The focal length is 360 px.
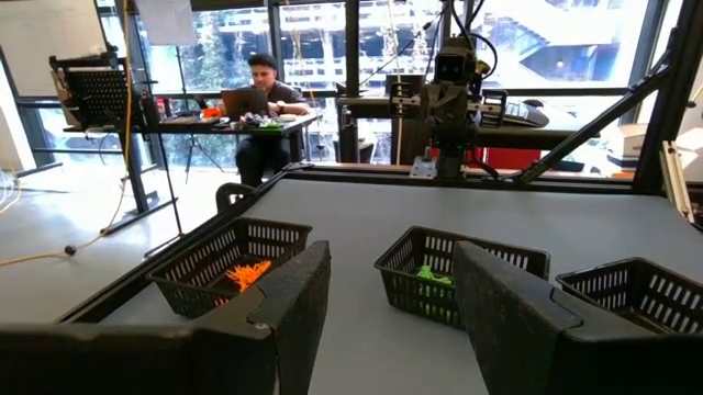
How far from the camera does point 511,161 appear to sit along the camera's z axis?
1.13 meters

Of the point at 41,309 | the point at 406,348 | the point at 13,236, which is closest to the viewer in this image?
the point at 406,348

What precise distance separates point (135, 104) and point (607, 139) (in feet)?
12.76

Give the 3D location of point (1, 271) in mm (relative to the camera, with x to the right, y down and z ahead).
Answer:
(-2058, 411, 2057)

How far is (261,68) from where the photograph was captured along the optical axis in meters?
2.52

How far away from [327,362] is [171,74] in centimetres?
383.3

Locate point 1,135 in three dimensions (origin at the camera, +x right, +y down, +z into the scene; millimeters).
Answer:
(-3325, -620, 3322)

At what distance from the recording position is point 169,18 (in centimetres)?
283.4

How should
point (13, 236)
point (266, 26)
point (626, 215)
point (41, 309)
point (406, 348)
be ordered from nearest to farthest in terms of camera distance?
point (406, 348) < point (626, 215) < point (41, 309) < point (13, 236) < point (266, 26)

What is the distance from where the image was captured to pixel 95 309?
0.37 m

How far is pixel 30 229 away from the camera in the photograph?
8.522 feet

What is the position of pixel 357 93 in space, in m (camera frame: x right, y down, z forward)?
(0.010, -0.371, 1.228)

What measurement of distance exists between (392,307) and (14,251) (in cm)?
293.3

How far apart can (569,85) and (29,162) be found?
5339mm

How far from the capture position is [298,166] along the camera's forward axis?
876 mm

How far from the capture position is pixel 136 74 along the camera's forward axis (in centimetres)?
208.7

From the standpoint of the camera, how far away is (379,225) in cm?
58.1

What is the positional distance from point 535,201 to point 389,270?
43.5cm

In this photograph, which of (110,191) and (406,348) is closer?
(406,348)

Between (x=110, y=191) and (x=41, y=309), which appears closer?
(x=41, y=309)

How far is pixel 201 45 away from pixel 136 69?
1.44 metres

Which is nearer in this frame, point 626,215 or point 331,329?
point 331,329

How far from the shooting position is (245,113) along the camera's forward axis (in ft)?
7.83
